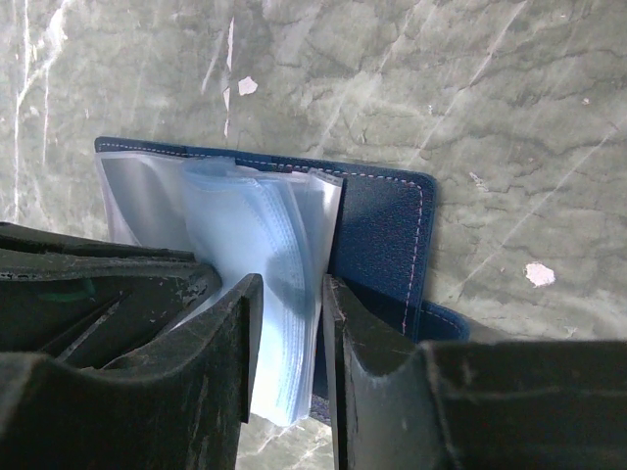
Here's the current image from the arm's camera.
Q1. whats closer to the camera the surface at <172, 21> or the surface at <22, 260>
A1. From the camera's viewpoint, the closer of the surface at <172, 21> and the surface at <22, 260> is the surface at <22, 260>.

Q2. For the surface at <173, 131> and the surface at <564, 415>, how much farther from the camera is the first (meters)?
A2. Seen from the camera, the surface at <173, 131> lies further off than the surface at <564, 415> by about 0.148 meters.

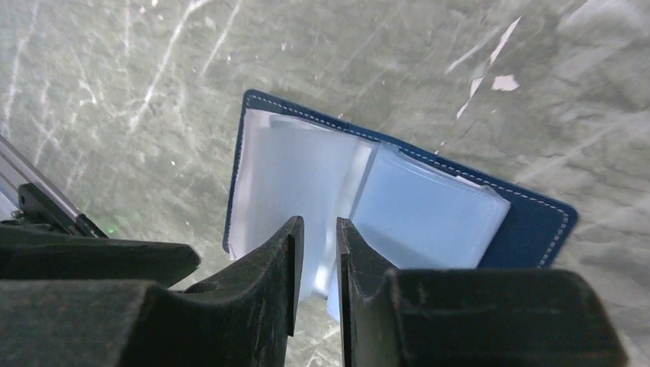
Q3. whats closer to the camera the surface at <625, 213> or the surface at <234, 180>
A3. From the camera's viewpoint, the closer of the surface at <625, 213> and the surface at <234, 180> is the surface at <625, 213>.

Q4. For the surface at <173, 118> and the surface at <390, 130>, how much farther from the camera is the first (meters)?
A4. Seen from the camera, the surface at <173, 118> lies further off than the surface at <390, 130> by about 0.071 meters.

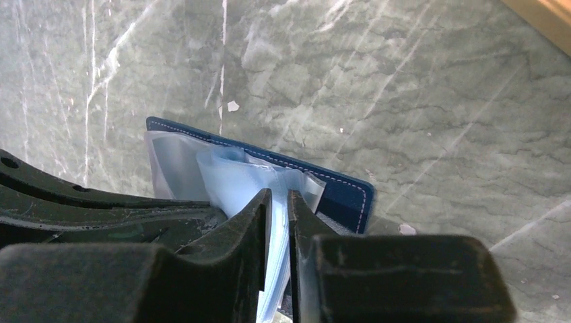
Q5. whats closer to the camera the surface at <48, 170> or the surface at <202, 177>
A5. From the camera's viewpoint, the closer of the surface at <48, 170> and the surface at <202, 177> is the surface at <202, 177>.

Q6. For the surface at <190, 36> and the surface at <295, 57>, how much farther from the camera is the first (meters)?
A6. Seen from the camera, the surface at <190, 36> lies further off than the surface at <295, 57> by about 0.032 meters.

